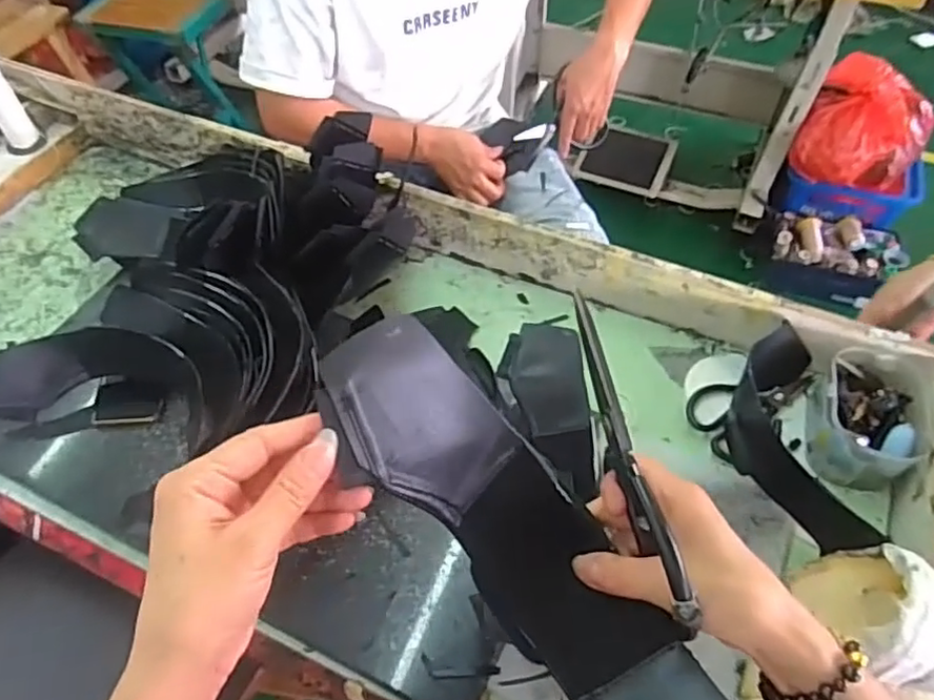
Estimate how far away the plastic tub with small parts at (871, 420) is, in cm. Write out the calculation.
Opposite edges: (863, 350), (864, 491)
Actual span ≈ 14.6 cm
Apparent span = √((864 - 863)² + (491 - 350)²) = 141 px
Focal length ≈ 660 px
Depth = focal length · actual span / apparent span = 660 · 14.6 / 141 = 68.3 cm
